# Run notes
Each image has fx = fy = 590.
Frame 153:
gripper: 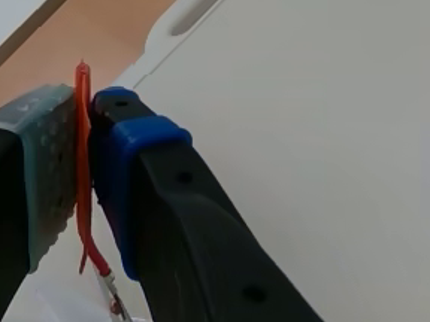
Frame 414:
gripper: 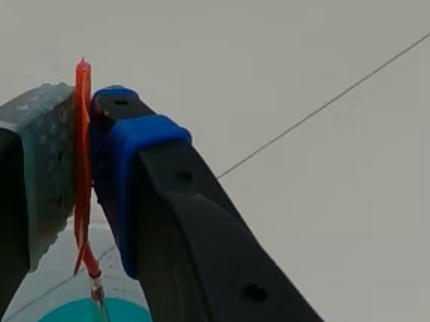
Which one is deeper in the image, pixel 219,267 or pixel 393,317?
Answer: pixel 393,317
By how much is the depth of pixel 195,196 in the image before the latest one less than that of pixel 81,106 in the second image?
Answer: 3.4 centimeters
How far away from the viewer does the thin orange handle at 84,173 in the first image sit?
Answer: 12.3 centimeters
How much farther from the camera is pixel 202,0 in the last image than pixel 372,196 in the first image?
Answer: 12.7 centimeters
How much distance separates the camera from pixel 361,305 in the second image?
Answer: 29.9 centimeters
